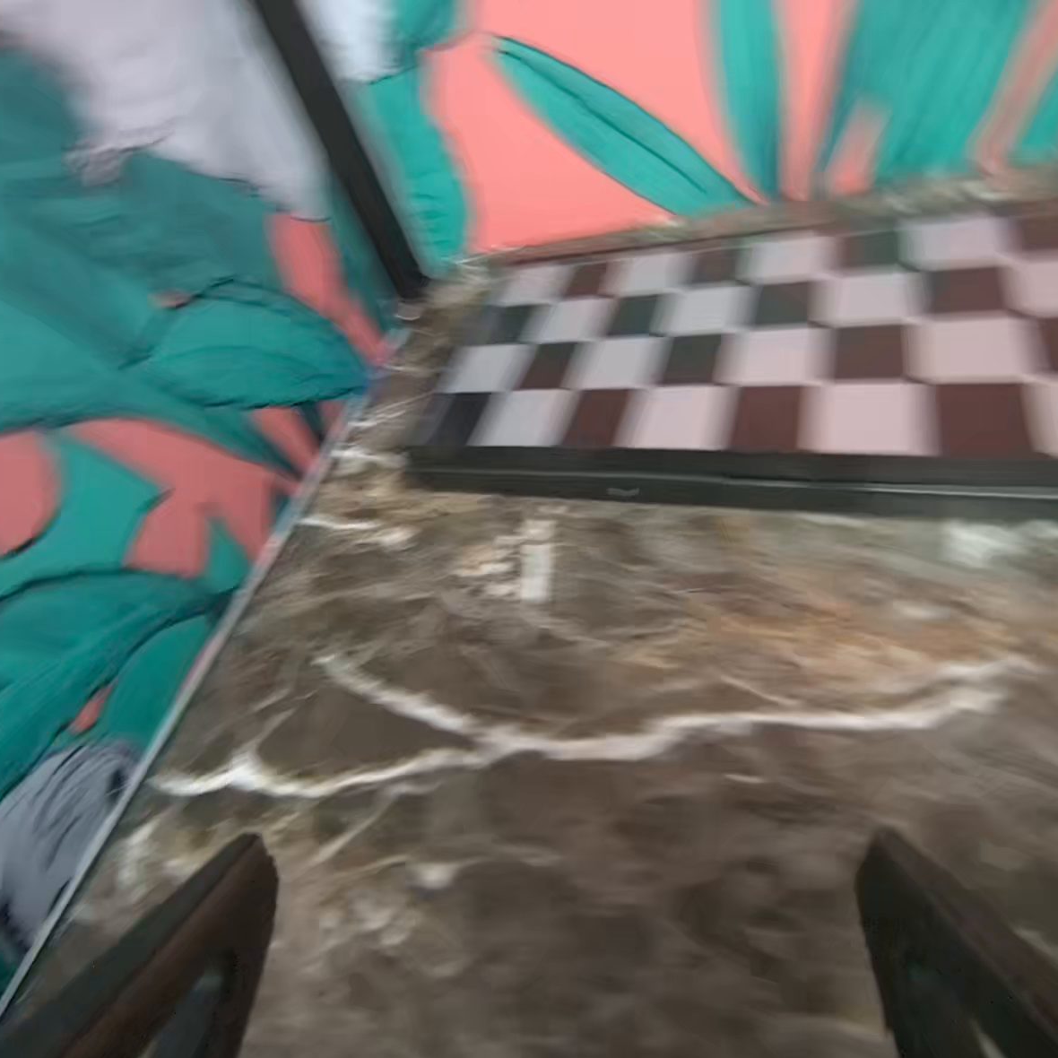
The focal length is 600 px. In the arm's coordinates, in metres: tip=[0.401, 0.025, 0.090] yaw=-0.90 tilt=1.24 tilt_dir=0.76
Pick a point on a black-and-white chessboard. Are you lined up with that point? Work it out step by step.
Black-and-white chessboard: at (818, 352)
Going straight down, the gripper lands at: (646, 963)
Offset right in the picture ≈ 0.088 m
Offset up in the picture ≈ 0.170 m
Picture right, in the arm's axes = (cos(yaw), sin(yaw)) = (cos(-0.90), sin(-0.90)) = (0.622, -0.783)
Picture up, in the arm's axes = (-sin(yaw), cos(yaw)) = (0.783, 0.622)
Move = offset right × picture right + offset up × picture up = 0.088 × (0.622, -0.783) + 0.170 × (0.783, 0.622) = (0.188, 0.037) m
Goal = tip + move = (0.401, 0.025) + (0.188, 0.037) = (0.589, 0.062) m
Length of the move = √(0.188² + 0.037²) = 0.192 m
Lined up (within 0.02 m)? 0.192 ≥ 0.02, so no
